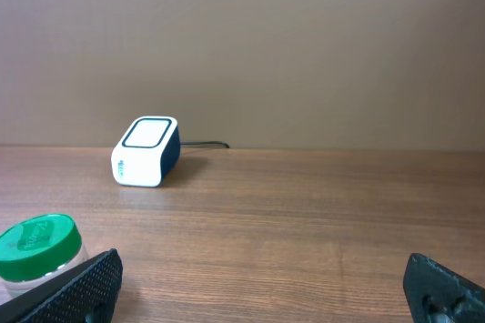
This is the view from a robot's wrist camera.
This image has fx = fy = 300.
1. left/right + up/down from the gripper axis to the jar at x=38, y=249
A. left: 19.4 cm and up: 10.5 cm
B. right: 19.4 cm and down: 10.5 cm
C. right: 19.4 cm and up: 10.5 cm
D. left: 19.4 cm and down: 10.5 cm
D
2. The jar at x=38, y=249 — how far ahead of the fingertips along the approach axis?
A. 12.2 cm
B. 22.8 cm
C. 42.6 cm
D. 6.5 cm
A
